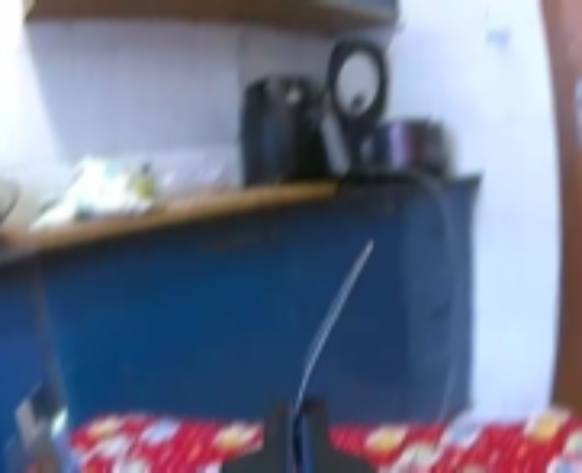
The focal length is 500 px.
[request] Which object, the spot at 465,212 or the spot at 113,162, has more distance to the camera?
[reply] The spot at 465,212.
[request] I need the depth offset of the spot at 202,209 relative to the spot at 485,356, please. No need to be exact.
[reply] -0.7m.
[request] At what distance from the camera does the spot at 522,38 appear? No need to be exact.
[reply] 1.3m.
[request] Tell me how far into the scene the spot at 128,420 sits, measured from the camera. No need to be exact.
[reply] 0.5m.
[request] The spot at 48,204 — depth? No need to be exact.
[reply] 1.0m.
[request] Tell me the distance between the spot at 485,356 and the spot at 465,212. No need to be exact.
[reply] 0.5m.
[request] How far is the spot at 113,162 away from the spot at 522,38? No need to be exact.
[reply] 1.2m.
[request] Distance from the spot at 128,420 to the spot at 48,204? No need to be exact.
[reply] 0.7m.
